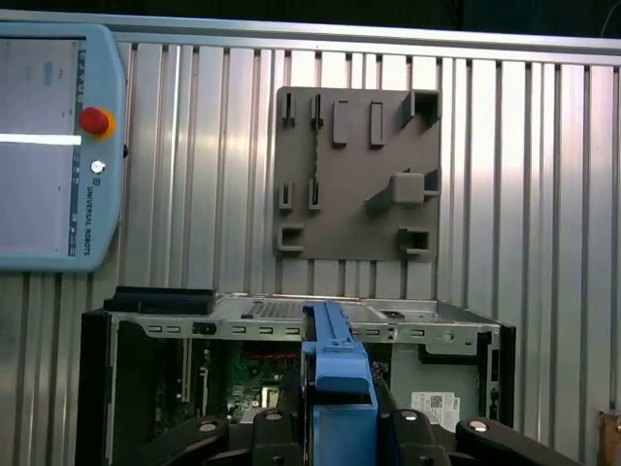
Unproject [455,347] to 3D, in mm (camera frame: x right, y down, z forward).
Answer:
(122, 91, 319)

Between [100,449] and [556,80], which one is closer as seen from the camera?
[100,449]

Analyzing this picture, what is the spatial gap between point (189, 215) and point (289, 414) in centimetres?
40.4

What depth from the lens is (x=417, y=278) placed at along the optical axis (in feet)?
1.61

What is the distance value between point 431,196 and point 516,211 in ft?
0.44

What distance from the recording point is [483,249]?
1.620 ft

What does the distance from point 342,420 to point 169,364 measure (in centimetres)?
39.5

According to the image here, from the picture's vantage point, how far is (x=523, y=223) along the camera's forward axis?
496 mm

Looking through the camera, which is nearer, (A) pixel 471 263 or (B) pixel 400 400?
(B) pixel 400 400

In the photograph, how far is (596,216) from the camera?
1.634 ft

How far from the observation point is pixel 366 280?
48.7 centimetres

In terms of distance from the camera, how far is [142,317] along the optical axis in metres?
0.31

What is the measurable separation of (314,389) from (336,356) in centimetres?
1.4

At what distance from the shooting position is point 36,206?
45.0 cm

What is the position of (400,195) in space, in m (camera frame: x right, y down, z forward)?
(0.082, -0.038, 0.345)

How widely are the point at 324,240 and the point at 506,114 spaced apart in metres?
0.29

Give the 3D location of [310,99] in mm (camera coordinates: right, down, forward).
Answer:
(2, -175, 484)

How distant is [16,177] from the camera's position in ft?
1.48

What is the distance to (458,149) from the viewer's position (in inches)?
19.58

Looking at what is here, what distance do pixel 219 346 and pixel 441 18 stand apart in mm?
1357

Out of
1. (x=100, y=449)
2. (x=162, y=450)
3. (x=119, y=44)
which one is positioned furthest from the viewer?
(x=119, y=44)

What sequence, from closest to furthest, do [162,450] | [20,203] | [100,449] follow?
[162,450], [100,449], [20,203]

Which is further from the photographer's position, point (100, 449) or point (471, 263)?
point (471, 263)
